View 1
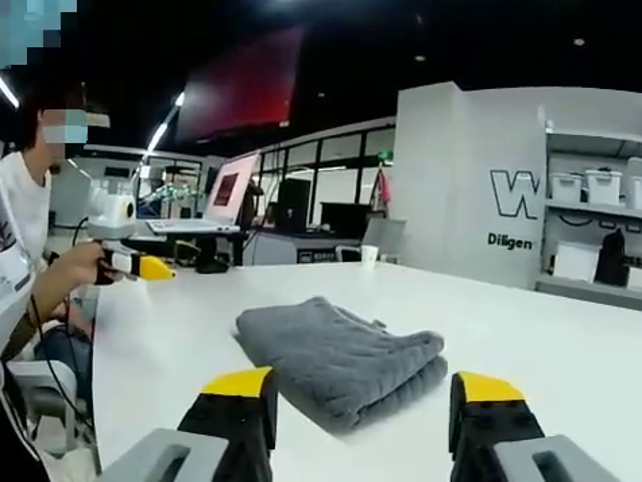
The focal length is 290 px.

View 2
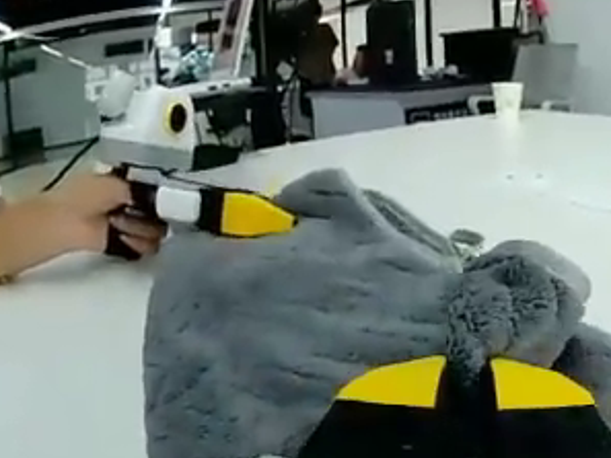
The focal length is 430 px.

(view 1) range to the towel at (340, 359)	0.29 m
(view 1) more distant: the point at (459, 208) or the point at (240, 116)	the point at (459, 208)
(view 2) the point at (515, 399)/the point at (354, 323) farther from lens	the point at (354, 323)
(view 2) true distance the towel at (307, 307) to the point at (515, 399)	0.11 m
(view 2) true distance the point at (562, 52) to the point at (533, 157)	2.06 m
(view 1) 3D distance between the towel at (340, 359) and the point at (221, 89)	0.96 m
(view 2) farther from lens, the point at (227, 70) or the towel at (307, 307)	the point at (227, 70)
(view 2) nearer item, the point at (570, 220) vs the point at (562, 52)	the point at (570, 220)
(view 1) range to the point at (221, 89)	0.87 m
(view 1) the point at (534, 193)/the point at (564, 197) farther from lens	the point at (534, 193)
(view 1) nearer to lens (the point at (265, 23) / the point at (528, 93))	the point at (265, 23)
